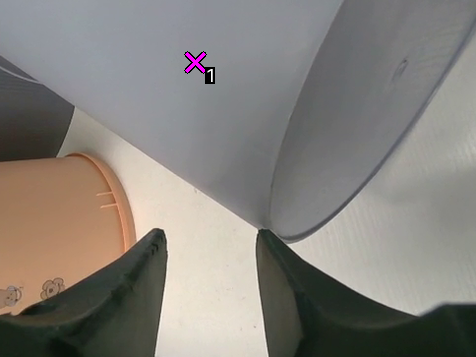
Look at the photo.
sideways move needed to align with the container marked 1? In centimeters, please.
left 0.4 centimetres

